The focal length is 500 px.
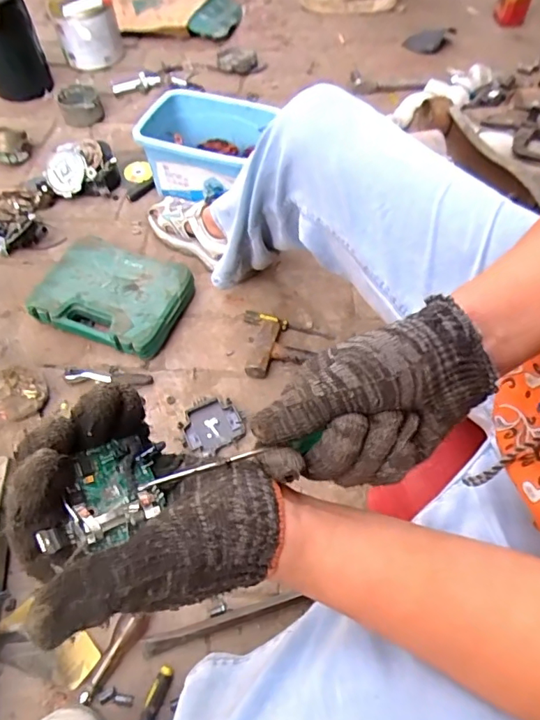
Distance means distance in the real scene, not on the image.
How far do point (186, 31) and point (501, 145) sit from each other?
1067mm

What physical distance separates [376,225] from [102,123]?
1018 mm

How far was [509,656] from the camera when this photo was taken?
242 millimetres

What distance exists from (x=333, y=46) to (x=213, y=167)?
843 millimetres

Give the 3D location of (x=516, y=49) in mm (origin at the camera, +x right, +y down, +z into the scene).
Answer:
(696, -875, 1410)

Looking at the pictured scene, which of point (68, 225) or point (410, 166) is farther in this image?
point (68, 225)

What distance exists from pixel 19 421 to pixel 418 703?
2.413 feet

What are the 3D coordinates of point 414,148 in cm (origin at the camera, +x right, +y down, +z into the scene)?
(14.6, -21.4, 50.6)

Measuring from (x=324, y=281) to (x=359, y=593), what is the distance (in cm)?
77.0

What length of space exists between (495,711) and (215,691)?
148mm

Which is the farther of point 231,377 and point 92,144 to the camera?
point 92,144

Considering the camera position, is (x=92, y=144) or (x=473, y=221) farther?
(x=92, y=144)

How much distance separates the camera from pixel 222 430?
2.617 feet

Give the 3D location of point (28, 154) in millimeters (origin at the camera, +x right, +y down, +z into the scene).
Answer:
(-576, -489, 1191)

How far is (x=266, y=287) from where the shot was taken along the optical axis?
0.961 meters

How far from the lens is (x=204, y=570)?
0.705 ft

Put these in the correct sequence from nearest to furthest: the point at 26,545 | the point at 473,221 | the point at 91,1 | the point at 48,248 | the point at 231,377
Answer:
the point at 26,545 < the point at 473,221 < the point at 231,377 < the point at 48,248 < the point at 91,1

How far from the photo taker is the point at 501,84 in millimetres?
1308

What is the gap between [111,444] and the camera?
9.88 inches

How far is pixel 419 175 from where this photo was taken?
1.640 ft

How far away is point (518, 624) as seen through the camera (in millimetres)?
246

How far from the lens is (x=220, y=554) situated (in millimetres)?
218

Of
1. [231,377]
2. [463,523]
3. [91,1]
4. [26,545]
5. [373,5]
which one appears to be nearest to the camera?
[26,545]
